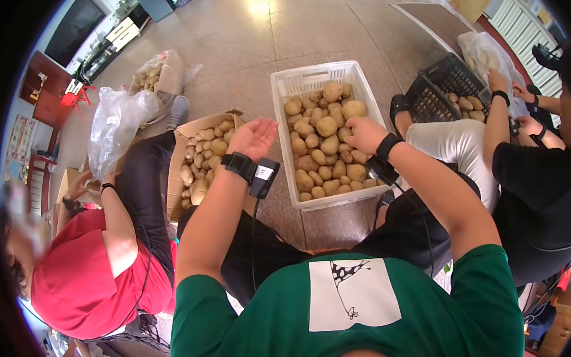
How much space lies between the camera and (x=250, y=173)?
1.131ft

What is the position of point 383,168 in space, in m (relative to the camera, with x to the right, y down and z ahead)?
(0.182, -0.020, 0.343)

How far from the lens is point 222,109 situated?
971 millimetres

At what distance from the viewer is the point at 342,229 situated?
2.407ft

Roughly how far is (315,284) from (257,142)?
0.972ft

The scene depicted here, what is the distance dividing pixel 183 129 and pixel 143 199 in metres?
0.37

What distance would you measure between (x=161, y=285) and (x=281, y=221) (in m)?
0.51

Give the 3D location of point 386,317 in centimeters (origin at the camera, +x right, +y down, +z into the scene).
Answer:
(12.0, 16.9, 17.5)

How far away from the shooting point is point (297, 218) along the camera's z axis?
0.77 m

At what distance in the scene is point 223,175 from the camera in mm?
331

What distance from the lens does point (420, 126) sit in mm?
534

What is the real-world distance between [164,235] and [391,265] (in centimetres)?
63.4

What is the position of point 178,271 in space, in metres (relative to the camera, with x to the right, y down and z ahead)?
(-0.179, 0.147, 0.266)

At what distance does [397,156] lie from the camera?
12.27 inches

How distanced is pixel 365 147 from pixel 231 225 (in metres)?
0.29

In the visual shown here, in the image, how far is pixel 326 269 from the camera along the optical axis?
288mm

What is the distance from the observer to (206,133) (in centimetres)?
77.4

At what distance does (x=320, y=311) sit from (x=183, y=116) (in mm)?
972
